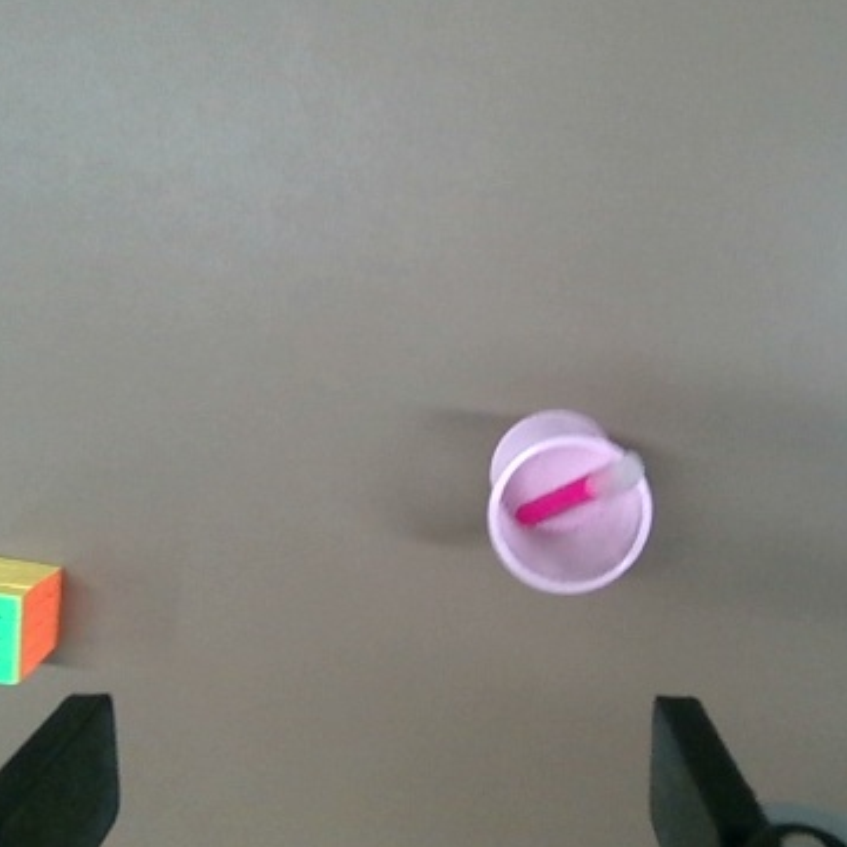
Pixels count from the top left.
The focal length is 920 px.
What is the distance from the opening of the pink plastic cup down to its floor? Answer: Roughly 9.1 cm.
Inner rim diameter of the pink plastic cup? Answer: Roughly 8.3 cm.
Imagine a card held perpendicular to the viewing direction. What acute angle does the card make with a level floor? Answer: Roughly 11 deg.
